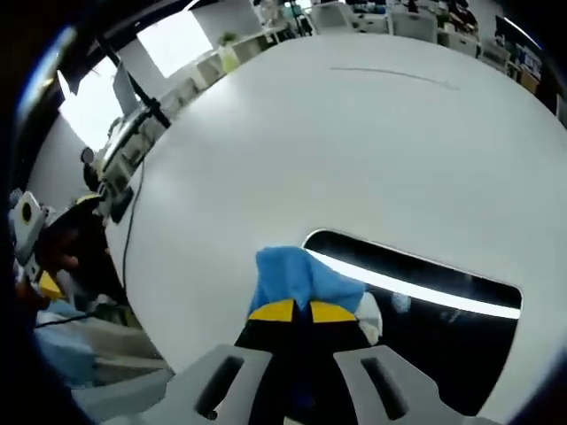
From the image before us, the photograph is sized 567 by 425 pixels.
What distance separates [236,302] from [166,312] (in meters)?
0.108

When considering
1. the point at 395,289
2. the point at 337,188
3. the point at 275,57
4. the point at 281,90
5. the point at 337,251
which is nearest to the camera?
the point at 395,289

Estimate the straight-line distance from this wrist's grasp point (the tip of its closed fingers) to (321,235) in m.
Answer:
0.048

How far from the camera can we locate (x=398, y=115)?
0.636 feet

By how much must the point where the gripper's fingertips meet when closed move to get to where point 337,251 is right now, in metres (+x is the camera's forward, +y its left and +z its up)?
(0.013, -0.024, 0.029)

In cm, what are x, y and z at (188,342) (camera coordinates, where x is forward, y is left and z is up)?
(14.1, 10.9, -13.2)

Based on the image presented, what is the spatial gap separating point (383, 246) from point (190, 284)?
0.193 metres

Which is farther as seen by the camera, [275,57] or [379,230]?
[275,57]

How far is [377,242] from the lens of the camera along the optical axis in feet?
0.452

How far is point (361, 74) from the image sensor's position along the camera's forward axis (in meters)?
0.270

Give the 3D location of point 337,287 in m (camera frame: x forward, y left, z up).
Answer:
(0.107, -0.028, -0.043)

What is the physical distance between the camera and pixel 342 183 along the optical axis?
172 mm

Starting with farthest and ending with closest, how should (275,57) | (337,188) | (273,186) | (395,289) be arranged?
(275,57) → (273,186) → (337,188) → (395,289)

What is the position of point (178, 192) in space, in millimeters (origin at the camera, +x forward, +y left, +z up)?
(253, 178, 38)

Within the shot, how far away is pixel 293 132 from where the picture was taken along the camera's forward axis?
0.752ft

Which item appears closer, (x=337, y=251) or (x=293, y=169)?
(x=337, y=251)

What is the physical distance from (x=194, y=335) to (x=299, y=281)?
13.6 cm

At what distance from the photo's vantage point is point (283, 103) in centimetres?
27.9

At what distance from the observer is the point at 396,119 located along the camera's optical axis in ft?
0.627

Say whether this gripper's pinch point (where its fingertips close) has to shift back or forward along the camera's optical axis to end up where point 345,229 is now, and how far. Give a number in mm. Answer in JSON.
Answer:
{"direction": "forward", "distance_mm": 23}

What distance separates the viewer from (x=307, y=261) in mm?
124

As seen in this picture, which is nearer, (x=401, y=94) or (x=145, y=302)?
(x=145, y=302)

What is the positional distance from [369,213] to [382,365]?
12.4 cm

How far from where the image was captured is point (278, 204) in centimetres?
18.2

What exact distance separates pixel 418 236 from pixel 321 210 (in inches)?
3.53

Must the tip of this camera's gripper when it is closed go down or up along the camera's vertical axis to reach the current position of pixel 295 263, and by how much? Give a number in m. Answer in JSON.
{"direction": "up", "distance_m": 0.024}

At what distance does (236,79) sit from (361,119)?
1.619 ft
